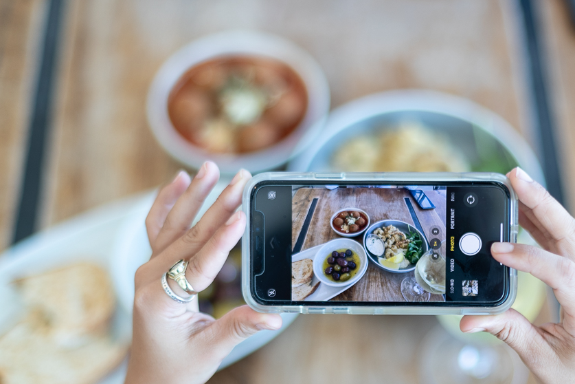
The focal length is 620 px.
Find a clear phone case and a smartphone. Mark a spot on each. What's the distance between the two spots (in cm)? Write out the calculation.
Clear phone case: pixel (386, 181), depth ≈ 34.9 cm
Smartphone: pixel (378, 242), depth ≈ 35.4 cm
Offset in the image plane ≈ 3.4 cm
Depth offset = 35.4 − 34.9 = 0.5 cm
Total distance = √(offset in the image plane² + depth offset²) = √(3.4² + 0.5²) = 3.4 cm
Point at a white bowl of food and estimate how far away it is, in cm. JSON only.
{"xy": [415, 136], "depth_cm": 50.1}
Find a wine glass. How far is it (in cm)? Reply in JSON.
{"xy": [476, 360], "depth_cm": 47.8}
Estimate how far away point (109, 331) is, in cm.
47.0
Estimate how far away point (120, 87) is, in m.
0.553
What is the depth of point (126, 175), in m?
0.526
